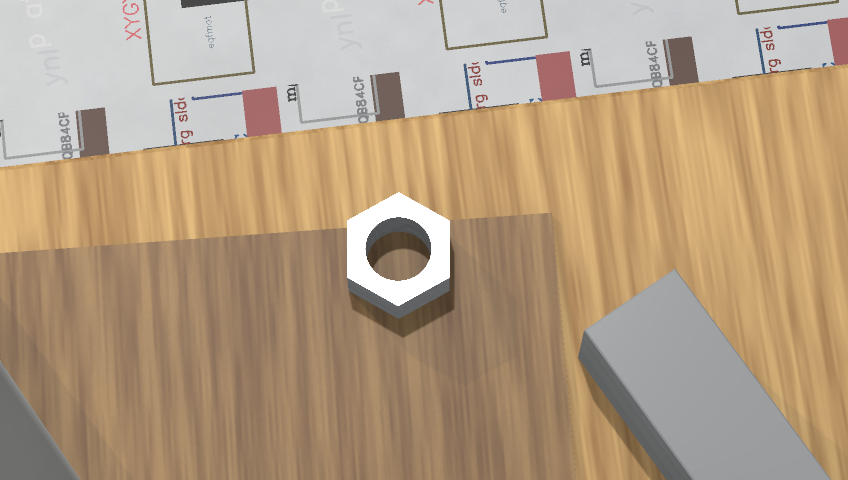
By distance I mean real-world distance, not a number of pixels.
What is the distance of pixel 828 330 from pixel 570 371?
0.273 ft

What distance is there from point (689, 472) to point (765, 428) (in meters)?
0.03

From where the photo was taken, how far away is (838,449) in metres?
0.86

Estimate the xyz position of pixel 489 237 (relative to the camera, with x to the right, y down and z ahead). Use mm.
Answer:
(21, -1, 879)

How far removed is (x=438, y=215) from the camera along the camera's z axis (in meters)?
0.86

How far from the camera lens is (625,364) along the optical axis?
0.83 meters

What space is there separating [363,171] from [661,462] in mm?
136

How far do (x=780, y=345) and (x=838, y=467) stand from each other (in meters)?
0.04

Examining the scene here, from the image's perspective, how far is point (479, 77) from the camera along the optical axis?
5.136ft

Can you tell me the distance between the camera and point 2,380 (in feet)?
1.22

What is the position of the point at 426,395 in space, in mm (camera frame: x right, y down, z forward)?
(1, 49, 865)

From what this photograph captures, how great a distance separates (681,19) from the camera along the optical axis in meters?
1.57

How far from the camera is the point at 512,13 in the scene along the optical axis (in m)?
1.58

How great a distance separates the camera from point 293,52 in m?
1.57

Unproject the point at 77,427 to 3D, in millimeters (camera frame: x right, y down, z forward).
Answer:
(-109, 59, 863)

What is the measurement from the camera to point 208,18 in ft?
5.17

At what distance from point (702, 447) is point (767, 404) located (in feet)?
0.08

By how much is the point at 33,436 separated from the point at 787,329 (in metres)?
0.50
